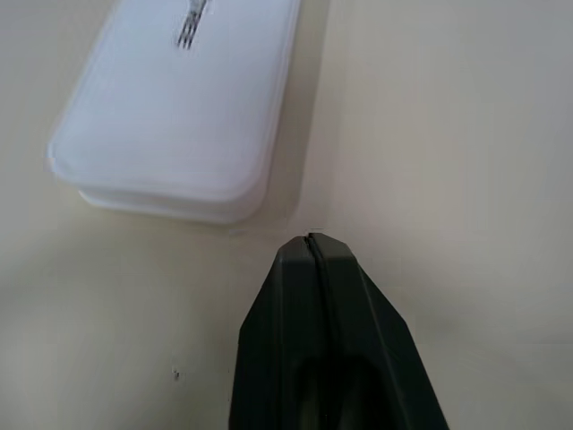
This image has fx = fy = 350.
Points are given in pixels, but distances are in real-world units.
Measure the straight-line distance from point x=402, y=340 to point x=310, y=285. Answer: About 19 millimetres
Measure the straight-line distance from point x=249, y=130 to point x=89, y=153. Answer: About 44 millimetres
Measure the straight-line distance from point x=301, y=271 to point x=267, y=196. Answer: About 45 millimetres
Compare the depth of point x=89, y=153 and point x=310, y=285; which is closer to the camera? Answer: Point x=310, y=285
